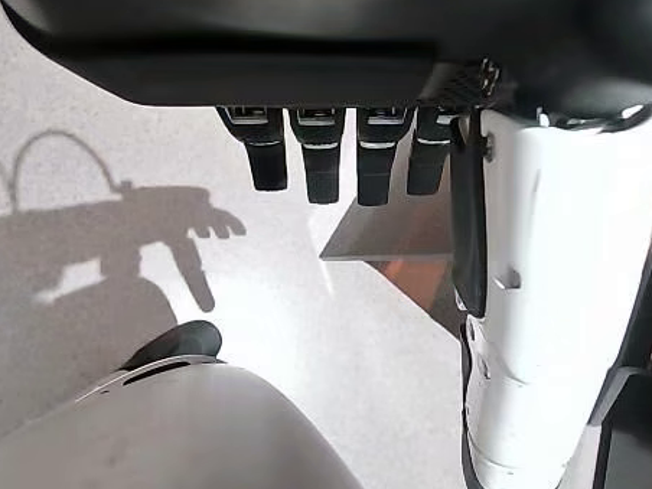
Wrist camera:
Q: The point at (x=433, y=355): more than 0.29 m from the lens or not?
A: Yes.
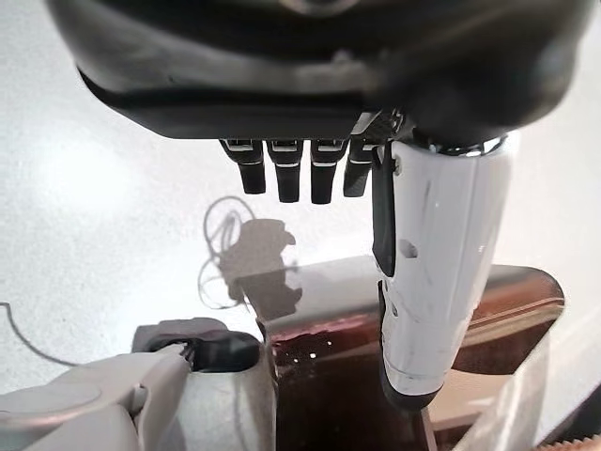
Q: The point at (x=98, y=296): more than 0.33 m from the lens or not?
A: Yes.
